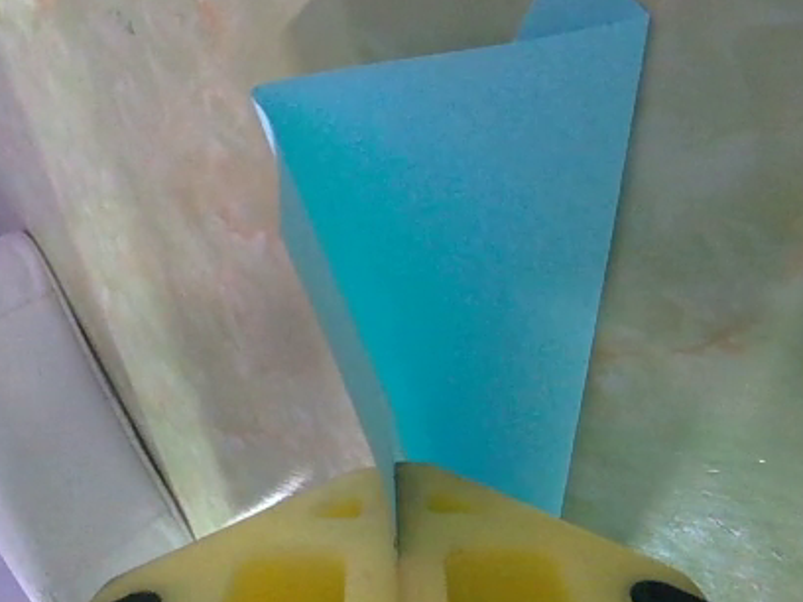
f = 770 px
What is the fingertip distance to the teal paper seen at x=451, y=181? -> roughly 49 mm
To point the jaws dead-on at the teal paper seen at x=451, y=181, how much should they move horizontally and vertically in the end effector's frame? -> right by 9 mm / up by 25 mm
